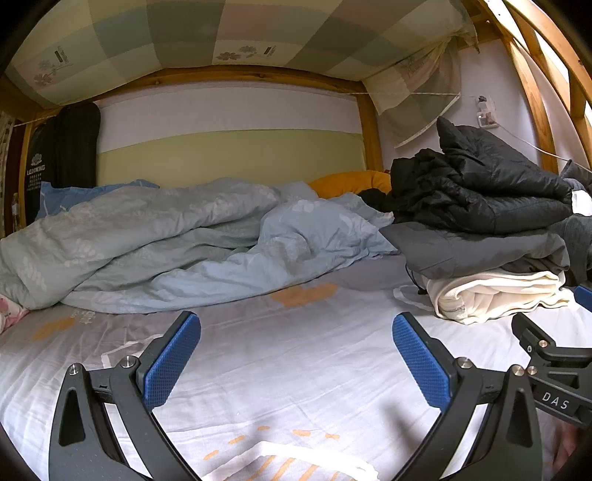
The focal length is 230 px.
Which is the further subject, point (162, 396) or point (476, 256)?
point (476, 256)

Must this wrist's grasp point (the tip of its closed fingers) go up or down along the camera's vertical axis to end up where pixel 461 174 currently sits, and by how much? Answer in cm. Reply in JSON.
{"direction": "up", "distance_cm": 12.6}

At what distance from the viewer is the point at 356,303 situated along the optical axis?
1.221ft

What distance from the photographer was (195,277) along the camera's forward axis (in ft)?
1.451

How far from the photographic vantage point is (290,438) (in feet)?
0.448

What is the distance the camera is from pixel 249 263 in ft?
1.534

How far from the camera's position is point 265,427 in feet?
0.490

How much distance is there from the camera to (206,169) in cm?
94.5

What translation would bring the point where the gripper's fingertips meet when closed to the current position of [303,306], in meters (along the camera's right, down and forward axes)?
(0.018, 0.069, 0.257)

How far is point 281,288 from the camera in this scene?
47.3 cm

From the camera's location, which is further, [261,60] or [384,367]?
[261,60]

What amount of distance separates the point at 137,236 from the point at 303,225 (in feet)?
1.485

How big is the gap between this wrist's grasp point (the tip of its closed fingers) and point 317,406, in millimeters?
121

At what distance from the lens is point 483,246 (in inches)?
8.21

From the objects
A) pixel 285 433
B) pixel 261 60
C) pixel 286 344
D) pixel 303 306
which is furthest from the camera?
pixel 261 60

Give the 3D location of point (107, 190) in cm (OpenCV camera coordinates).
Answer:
(-80.6, -24.3, 71.8)

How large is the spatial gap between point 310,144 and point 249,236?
2.313ft

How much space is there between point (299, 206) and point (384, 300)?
1.259 ft

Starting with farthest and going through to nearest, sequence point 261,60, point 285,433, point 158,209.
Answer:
point 261,60, point 158,209, point 285,433

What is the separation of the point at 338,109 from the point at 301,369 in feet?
4.479

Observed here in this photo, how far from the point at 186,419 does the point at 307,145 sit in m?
1.207

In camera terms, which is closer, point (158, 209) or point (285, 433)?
point (285, 433)

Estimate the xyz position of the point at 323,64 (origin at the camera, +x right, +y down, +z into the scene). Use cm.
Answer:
(14.9, -90.8, 86.7)

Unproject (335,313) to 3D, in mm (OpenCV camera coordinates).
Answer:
(67, 107, 350)

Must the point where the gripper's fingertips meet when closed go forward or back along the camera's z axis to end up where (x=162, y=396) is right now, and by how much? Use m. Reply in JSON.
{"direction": "back", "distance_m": 0.069}

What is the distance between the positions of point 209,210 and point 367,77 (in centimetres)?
117.7

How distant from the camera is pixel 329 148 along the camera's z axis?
117.6 cm
